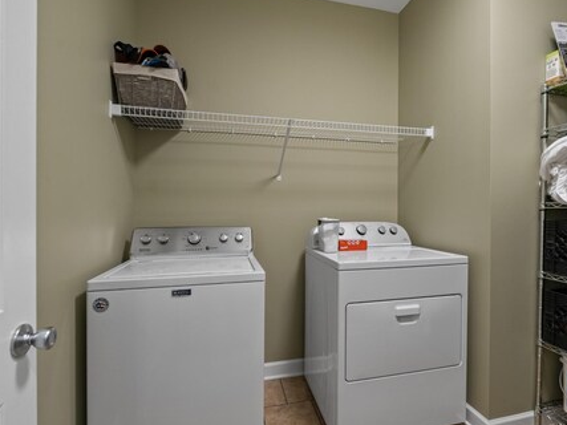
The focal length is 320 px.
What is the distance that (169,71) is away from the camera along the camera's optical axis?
5.27 ft

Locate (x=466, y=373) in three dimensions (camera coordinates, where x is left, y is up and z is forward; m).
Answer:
(-0.95, -0.83, 1.54)

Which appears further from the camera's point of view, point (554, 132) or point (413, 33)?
point (413, 33)

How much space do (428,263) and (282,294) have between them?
1.05 m

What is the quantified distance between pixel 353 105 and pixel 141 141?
4.67 feet

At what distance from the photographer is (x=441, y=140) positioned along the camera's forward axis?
1.83 meters

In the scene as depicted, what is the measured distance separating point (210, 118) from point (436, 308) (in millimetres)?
1704

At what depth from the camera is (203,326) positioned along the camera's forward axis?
1.26 meters

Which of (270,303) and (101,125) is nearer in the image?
(101,125)

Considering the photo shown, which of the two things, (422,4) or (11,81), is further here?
(422,4)

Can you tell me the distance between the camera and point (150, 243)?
183 centimetres

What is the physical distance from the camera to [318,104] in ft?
7.31

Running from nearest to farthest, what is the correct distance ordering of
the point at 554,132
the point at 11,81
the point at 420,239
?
the point at 11,81 → the point at 554,132 → the point at 420,239

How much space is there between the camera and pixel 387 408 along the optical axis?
1.43 m

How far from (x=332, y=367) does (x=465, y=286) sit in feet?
2.50

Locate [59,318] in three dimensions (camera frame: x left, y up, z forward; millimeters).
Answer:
(717, -344, 1099)

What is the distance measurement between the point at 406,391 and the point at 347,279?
628 mm

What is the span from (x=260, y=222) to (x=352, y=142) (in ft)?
2.81

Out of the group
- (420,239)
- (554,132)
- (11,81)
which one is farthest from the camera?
(420,239)

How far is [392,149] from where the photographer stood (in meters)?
2.31

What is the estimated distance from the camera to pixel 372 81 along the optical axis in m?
2.32

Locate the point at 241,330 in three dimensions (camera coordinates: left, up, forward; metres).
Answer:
(0.16, -0.47, 1.28)

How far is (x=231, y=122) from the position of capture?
202 cm
